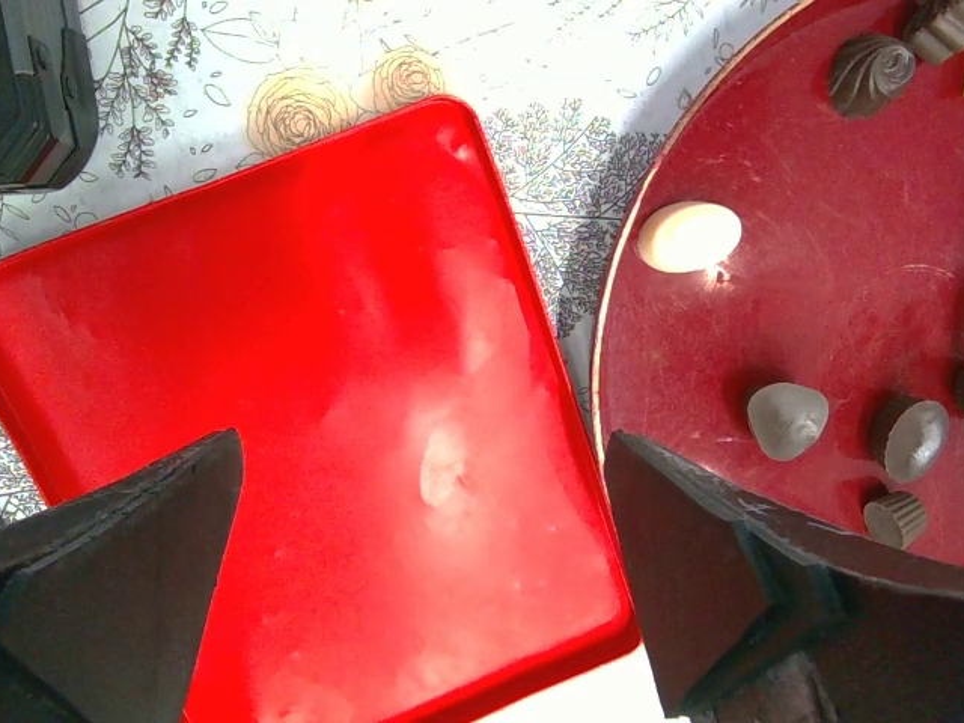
In the camera image, which side of the flat red lid near x=289, y=377, right or left, is the one nearer the gripper?
right
If every pixel's x were replaced by width minus x, which side would the black case near x=18, y=106 land on, right or left?
right
